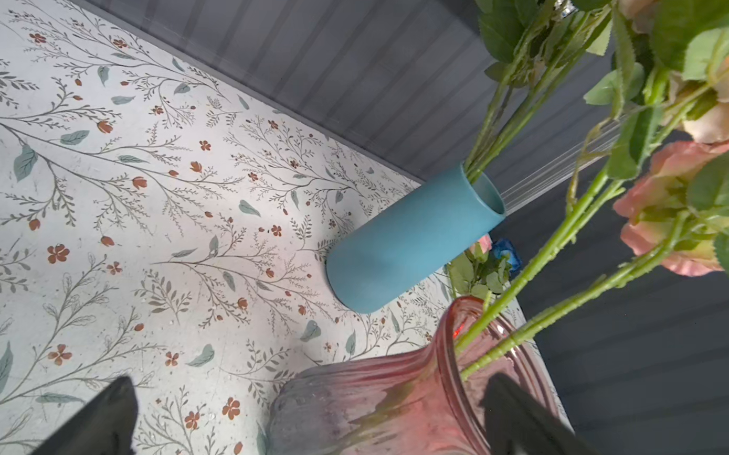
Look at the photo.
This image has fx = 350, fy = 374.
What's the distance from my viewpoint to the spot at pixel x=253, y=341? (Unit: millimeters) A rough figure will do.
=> 362
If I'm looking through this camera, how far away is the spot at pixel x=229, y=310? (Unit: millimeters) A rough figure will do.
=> 357
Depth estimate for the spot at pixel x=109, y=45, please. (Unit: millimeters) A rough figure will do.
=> 397
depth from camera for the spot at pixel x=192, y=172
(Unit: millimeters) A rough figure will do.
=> 402
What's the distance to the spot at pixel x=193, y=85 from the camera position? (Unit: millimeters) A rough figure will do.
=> 469
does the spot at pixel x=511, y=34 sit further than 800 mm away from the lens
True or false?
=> False.
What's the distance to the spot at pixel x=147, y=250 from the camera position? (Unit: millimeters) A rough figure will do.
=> 323
